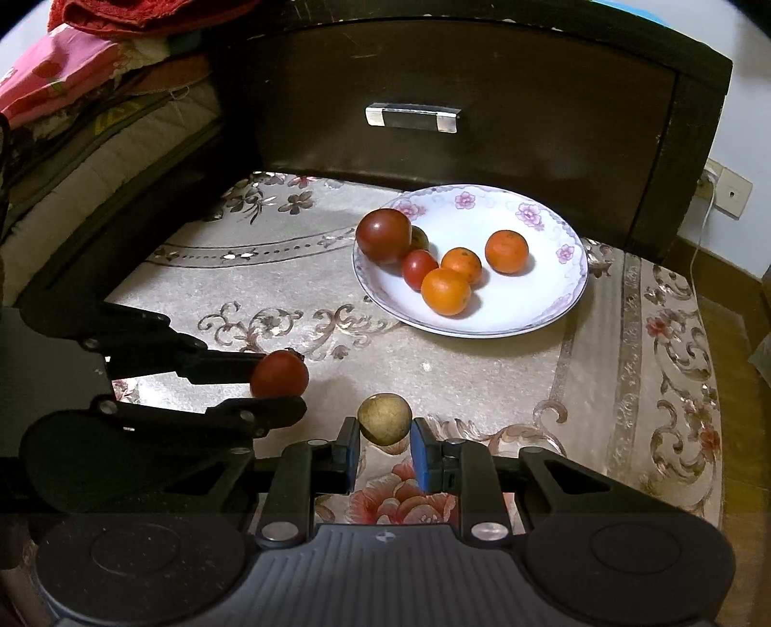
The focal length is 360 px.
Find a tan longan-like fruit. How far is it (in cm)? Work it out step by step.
Pixel: (385, 418)
Edges: (377, 394), (394, 443)
Span in pixels = √((394 - 377)² + (443 - 394)²) = 52 px
Real span ≈ 2.0 cm
Distance from the camera = focal length · real span / span in pixels = 360 · 2.0 / 52 = 13.8 cm
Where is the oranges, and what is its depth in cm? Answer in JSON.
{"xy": [445, 291], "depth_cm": 23.4}
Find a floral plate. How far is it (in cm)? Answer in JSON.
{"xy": [554, 308], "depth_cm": 22.0}
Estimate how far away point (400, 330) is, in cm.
25.6
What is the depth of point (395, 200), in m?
0.30
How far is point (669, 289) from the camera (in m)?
0.25
